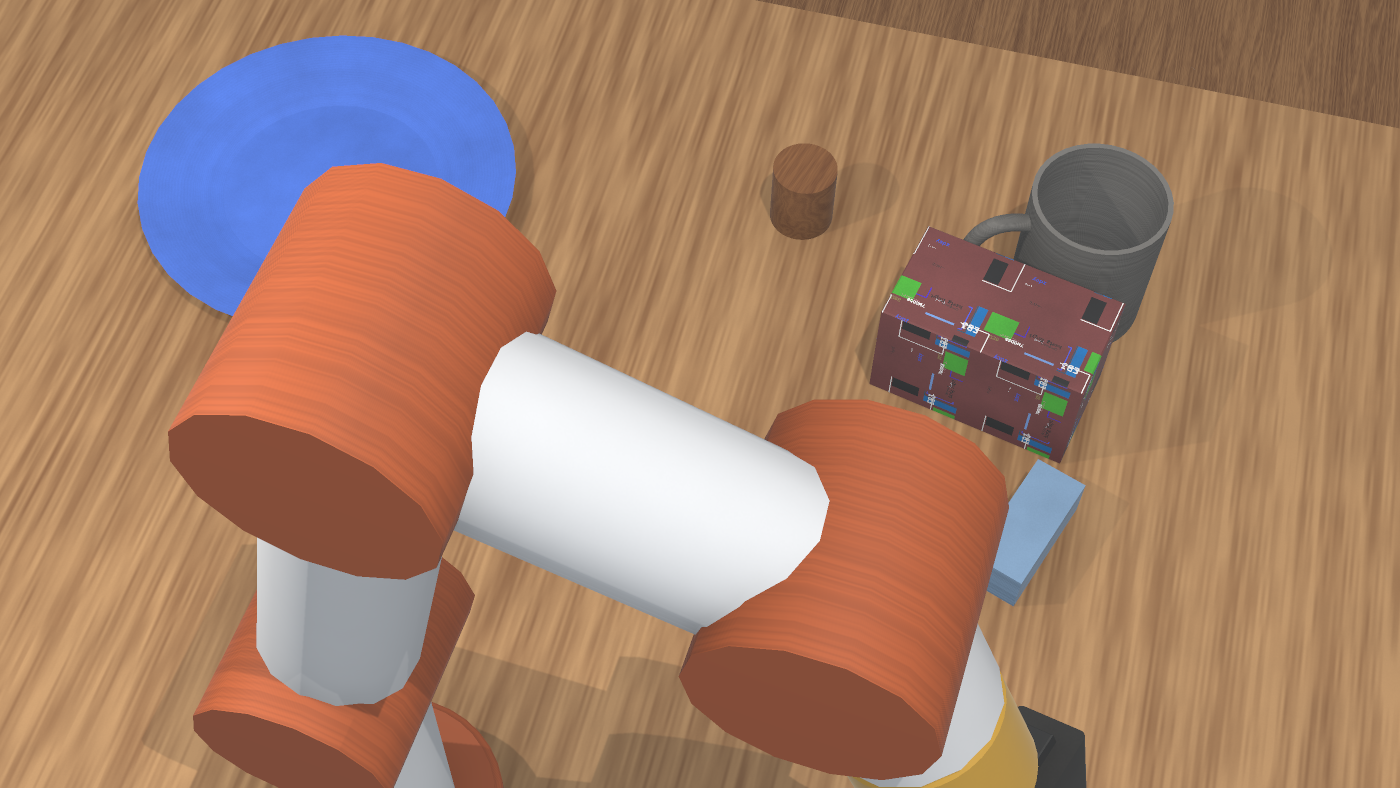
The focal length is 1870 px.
Q: What's the real length of the cylinder, longest dimension? Answer in mm.
A: The longest visible dimension of the cylinder is 57 mm.
Q: Give an estimate of the distance between the block at x=1032, y=528 and the box at x=994, y=343. Answer in mm.
A: The distance of the block at x=1032, y=528 from the box at x=994, y=343 is about 101 mm.
Q: How much jaw opening does the cylinder require? Answer in mm.
A: The cylinder is approximately 36 mm in width.
